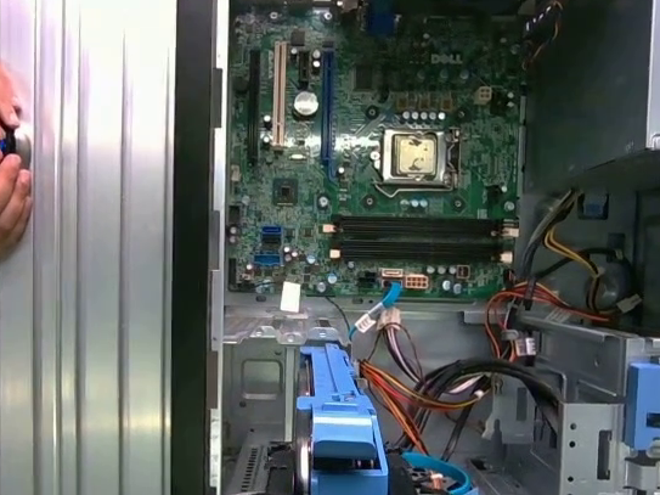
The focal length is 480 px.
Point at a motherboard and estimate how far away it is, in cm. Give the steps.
Pixel: (374, 141)
Edges: (370, 294), (378, 28)
Size in the image = sqrt((378 - 370)**2 + (294 - 28)**2) = 266 px
True size ~ 22.3 cm
Depth = focal length * true size / size in the image = 480 * 22.3 / 266 = 40.2 cm
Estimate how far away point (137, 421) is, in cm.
43.3
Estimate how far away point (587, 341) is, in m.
0.300
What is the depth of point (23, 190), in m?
0.412
